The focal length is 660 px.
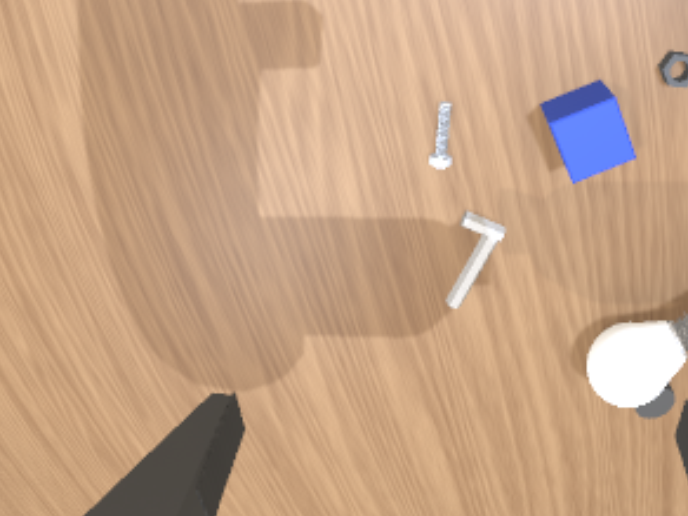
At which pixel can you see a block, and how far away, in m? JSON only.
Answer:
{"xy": [587, 130], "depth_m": 0.271}

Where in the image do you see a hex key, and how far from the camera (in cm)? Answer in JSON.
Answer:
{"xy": [477, 258], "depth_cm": 33.8}

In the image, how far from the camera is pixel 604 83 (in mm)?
290

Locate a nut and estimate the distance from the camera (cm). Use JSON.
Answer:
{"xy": [686, 71], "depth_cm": 27.6}

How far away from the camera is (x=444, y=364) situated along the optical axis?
38.7 centimetres

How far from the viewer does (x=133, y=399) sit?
0.439 meters

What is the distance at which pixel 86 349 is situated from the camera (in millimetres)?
423

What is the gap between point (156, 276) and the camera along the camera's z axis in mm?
383

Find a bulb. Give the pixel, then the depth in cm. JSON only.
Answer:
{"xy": [646, 354], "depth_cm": 32.0}

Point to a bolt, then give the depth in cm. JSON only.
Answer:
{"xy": [441, 137], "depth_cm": 30.9}
